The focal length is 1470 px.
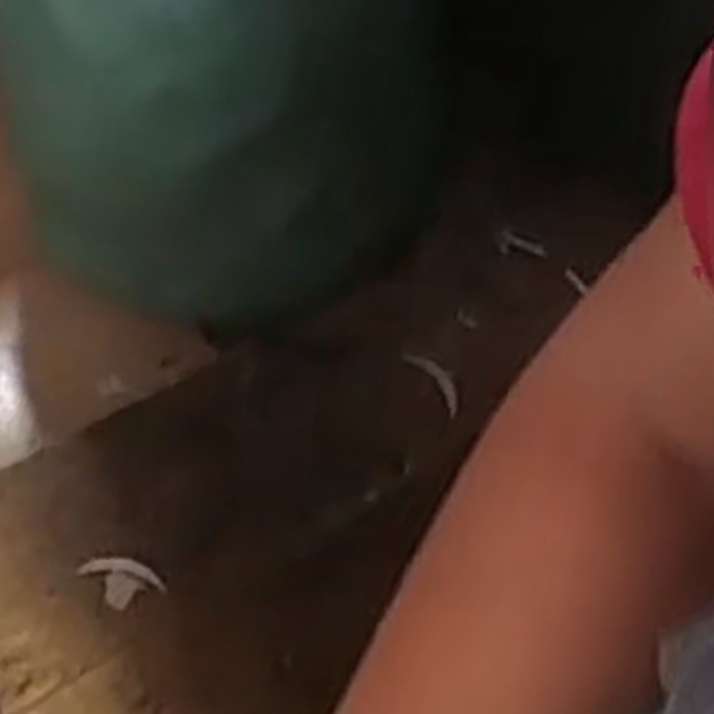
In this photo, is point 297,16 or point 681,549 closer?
point 681,549

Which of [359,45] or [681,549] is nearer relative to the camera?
[681,549]

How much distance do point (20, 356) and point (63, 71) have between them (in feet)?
1.55

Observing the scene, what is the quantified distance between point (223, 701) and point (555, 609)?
40.33 inches

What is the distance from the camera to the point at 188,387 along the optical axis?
158.8 cm

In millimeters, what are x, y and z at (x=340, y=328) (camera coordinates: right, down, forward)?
(-21, -35, 1785)

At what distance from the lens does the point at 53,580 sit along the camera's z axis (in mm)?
1441

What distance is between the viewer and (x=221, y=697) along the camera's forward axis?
1.41 meters

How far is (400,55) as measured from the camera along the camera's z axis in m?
1.41

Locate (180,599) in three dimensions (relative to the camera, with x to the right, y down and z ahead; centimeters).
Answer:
(-17.7, 24.0, 148.5)

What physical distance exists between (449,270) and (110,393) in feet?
1.43

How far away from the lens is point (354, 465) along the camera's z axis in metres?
1.63

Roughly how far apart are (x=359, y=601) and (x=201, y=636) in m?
0.19

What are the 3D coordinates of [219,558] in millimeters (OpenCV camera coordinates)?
(-143, 206, 1532)

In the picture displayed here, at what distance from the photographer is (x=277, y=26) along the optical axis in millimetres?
1366

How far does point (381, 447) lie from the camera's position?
65.06 inches

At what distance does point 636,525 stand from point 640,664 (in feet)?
0.15

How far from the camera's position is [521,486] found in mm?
415

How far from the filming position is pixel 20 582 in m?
1.43

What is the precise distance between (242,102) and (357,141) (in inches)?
5.82
